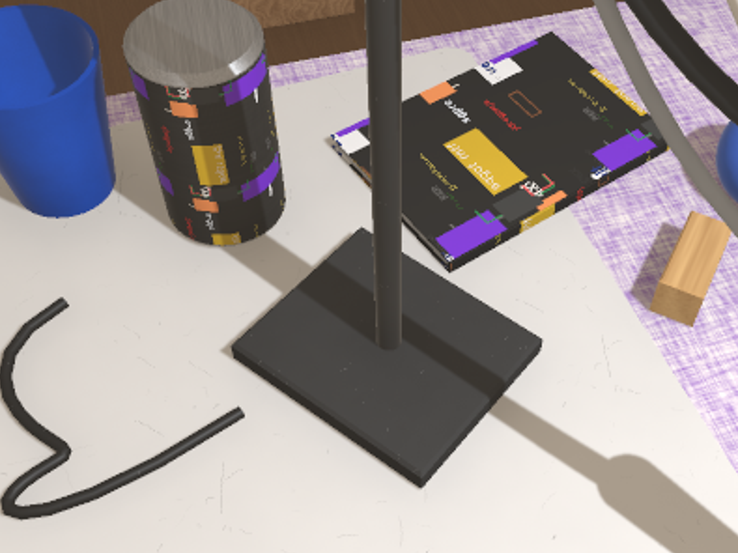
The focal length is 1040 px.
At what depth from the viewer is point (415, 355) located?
1.729 feet

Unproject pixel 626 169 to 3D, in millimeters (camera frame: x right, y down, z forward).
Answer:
(156, -65, 620)

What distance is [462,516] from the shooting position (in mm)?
487

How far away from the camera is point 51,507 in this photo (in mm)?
491

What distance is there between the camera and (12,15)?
1.899 ft

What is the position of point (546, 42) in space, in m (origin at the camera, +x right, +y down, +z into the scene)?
(0.117, -0.154, 0.685)

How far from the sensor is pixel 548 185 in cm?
60.6

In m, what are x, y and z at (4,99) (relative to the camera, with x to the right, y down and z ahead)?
(-0.197, -0.095, 0.603)

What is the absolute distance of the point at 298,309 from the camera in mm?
547

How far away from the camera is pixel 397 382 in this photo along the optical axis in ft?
1.70

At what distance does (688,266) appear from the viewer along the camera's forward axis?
54.4 cm

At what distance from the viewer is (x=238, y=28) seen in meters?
0.52
